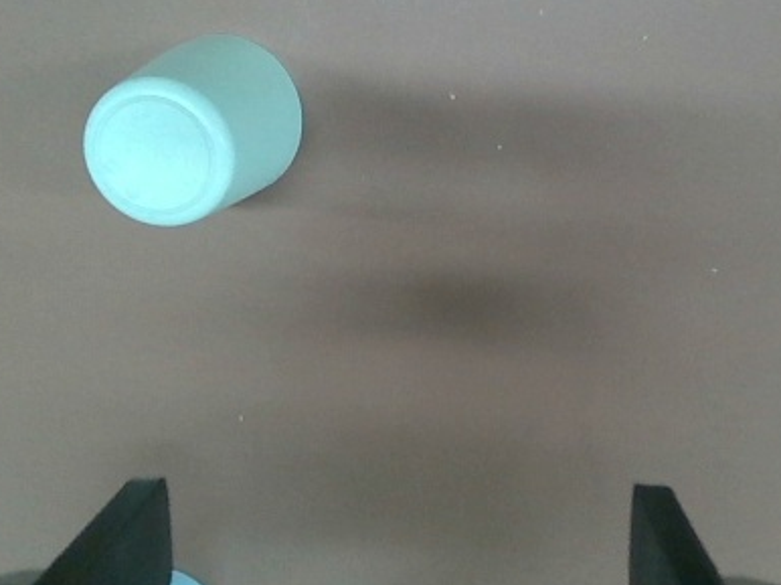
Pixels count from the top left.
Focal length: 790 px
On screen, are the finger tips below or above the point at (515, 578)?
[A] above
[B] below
[A] above
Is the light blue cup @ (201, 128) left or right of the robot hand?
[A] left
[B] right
[A] left
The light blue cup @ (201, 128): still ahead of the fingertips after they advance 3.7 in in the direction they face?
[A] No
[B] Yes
[B] Yes
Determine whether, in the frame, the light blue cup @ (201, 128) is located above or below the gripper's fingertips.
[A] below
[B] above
[B] above
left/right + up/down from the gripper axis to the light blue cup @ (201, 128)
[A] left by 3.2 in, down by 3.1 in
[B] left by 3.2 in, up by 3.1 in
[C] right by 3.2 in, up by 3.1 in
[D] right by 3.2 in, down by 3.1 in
[B] left by 3.2 in, up by 3.1 in
